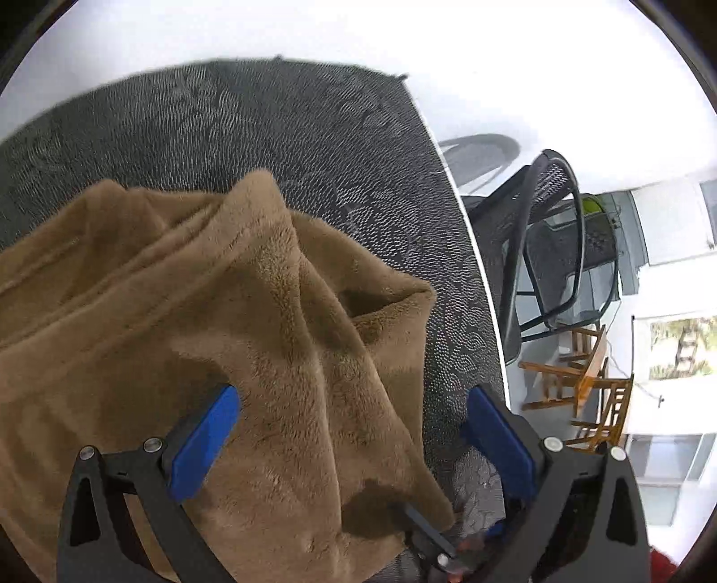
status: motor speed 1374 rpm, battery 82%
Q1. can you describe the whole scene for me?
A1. a brown fuzzy cloth lies rumpled on a table with a dark, patterned surface, and two gripper fingers with blue pads reach in from the bottom. off to the right there are black chairs, some wooden furniture and a bright window. the room looks mostly white and the view is tilted.

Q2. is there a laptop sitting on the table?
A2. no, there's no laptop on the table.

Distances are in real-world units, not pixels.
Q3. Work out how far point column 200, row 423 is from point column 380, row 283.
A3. approx. 11.7 centimeters

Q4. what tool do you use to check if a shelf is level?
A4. a spirit level

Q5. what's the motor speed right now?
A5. 1374 rpm

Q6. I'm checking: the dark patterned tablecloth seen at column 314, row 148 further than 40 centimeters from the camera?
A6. no

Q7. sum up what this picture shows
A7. a gripper with blue pads is held over a soft brown cloth on a dark patterned table, with chairs in the room behind.

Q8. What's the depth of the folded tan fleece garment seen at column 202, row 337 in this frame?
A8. approx. 11.1 centimeters

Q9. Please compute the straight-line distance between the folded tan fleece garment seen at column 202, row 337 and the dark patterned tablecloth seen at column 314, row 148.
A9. approx. 16.4 centimeters

